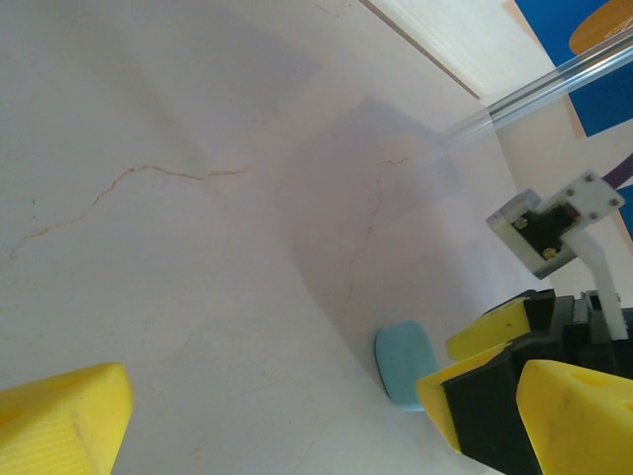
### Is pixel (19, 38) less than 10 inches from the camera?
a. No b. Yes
b.

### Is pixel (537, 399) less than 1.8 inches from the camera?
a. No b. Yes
a.

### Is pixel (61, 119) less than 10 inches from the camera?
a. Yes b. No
a.

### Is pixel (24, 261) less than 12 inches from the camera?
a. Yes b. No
a.

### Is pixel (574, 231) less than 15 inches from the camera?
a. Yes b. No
a.

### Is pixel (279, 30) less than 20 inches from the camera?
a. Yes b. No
a.

